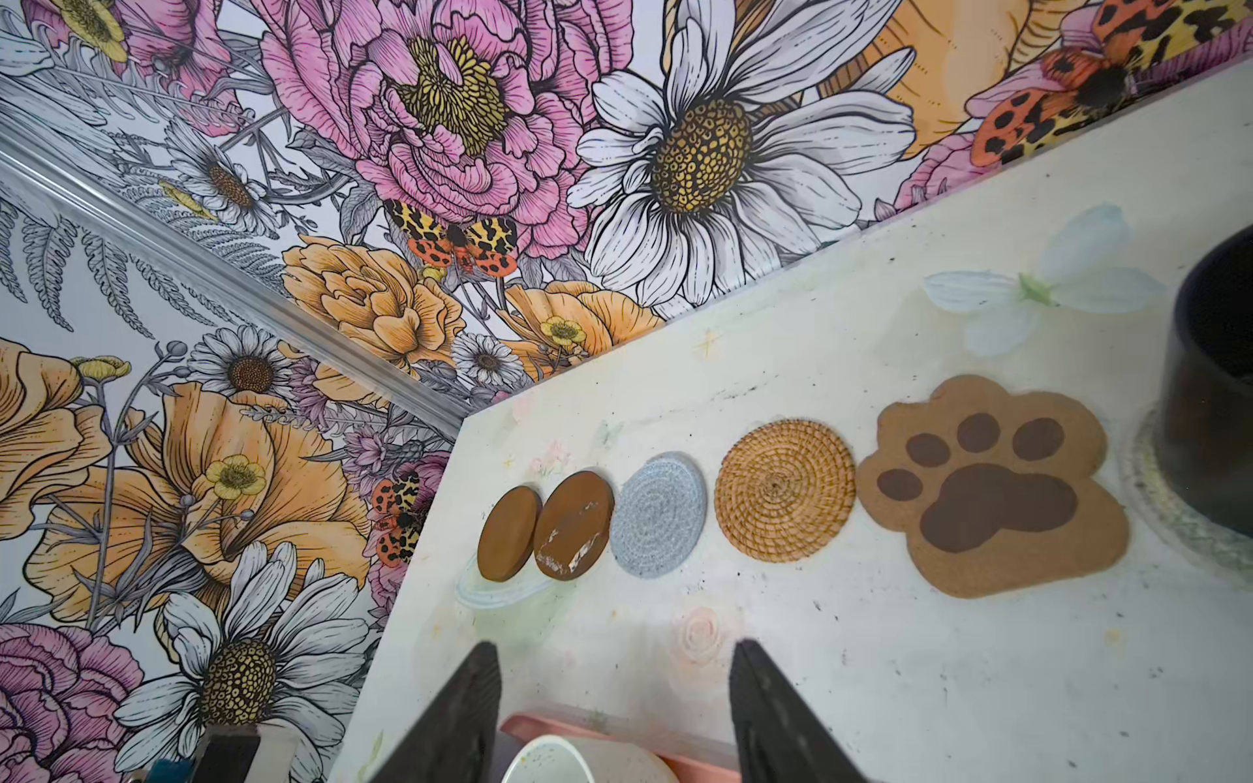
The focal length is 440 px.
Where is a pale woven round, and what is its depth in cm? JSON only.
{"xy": [785, 493], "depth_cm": 32.5}
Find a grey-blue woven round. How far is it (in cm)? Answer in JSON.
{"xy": [658, 515], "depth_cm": 39.3}
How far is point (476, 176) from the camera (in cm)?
45.2
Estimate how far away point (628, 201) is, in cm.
44.3
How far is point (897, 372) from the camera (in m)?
0.317
